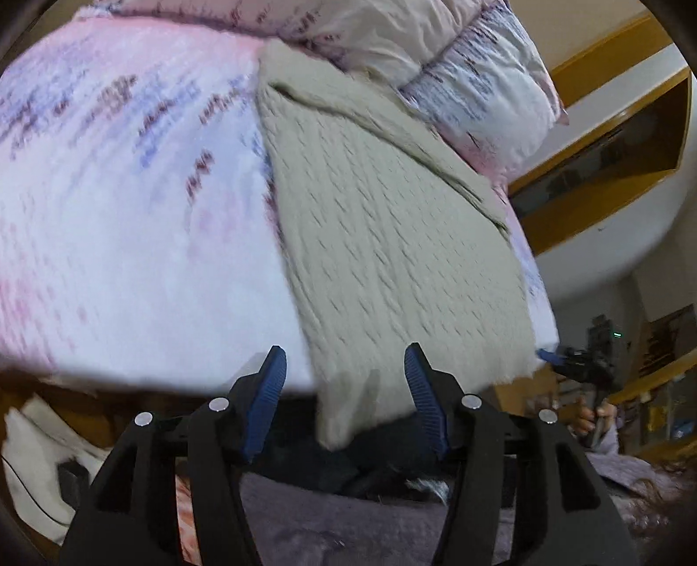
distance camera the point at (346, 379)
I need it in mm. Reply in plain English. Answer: 162 mm from the camera.
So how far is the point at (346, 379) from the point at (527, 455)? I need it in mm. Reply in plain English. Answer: 120 mm or so.
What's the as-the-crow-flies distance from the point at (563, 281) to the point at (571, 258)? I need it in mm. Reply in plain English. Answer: approx 702 mm
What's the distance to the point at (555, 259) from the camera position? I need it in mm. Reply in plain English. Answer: The depth is 1795 mm.
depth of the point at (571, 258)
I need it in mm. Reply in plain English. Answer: The depth is 1773 mm.
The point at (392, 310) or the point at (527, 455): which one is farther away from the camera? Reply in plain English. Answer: The point at (392, 310) lies farther out.
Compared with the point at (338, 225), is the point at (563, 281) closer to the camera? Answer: No.
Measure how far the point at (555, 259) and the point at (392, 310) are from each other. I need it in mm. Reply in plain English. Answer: roughly 2342 mm
